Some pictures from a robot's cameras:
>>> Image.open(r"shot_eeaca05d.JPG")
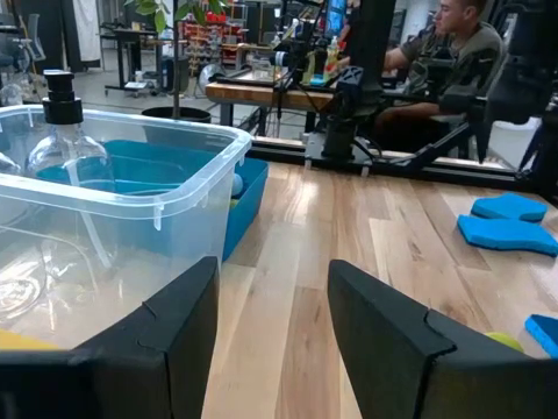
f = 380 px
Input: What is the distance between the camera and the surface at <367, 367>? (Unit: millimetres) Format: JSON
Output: {"result_mm": 83}
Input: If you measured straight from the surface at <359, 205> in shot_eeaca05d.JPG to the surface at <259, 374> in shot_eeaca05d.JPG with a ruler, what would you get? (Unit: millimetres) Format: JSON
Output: {"result_mm": 373}
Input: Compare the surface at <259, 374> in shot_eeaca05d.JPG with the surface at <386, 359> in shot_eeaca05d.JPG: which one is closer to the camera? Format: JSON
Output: {"result": "surface at <386, 359> in shot_eeaca05d.JPG"}
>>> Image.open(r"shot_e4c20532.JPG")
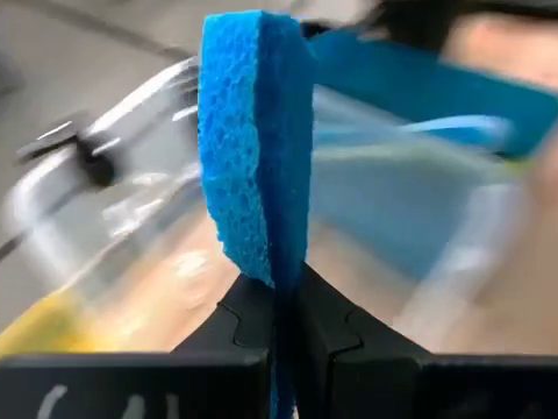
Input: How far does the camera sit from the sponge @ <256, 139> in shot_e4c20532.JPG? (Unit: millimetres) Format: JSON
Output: {"result_mm": 70}
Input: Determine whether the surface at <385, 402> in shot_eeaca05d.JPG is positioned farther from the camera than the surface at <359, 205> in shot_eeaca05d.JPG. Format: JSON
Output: {"result": false}
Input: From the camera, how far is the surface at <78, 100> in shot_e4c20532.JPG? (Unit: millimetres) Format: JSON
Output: {"result_mm": 2183}
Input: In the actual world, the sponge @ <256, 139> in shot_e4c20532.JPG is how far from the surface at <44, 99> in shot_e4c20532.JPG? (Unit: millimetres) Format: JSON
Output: {"result_mm": 2740}
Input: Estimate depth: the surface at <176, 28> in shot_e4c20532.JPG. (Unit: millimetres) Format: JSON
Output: {"result_mm": 2490}
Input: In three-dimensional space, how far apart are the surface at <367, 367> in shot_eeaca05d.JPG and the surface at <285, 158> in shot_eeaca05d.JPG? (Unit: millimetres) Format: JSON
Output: {"result_mm": 701}
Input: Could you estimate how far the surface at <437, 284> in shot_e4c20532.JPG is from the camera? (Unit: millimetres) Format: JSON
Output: {"result_mm": 309}
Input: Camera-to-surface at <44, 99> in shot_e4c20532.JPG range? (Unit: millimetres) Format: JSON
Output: {"result_mm": 2267}
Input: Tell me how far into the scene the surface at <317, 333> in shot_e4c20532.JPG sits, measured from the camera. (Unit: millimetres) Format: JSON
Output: {"result_mm": 68}
